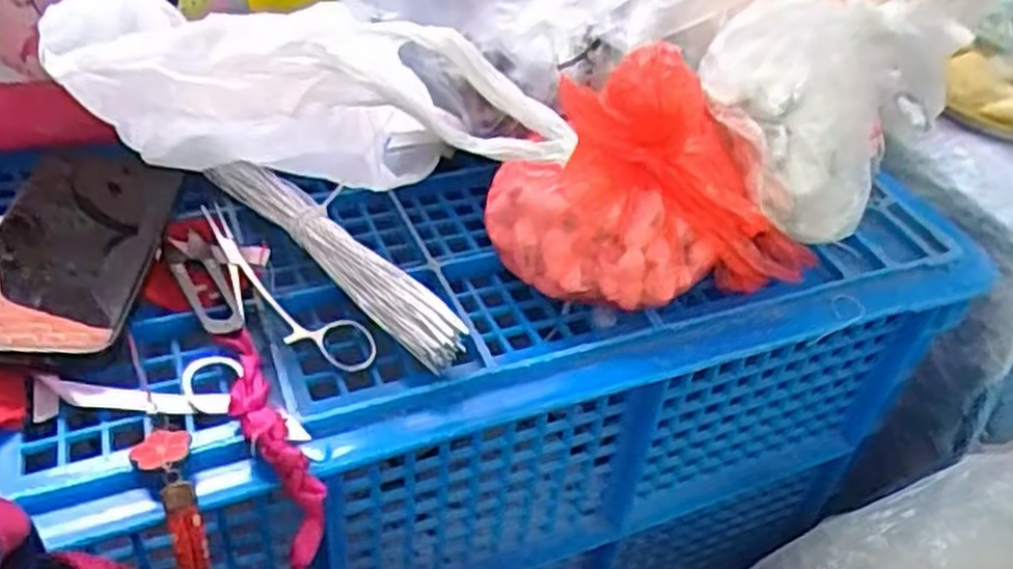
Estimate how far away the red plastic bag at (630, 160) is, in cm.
42.7
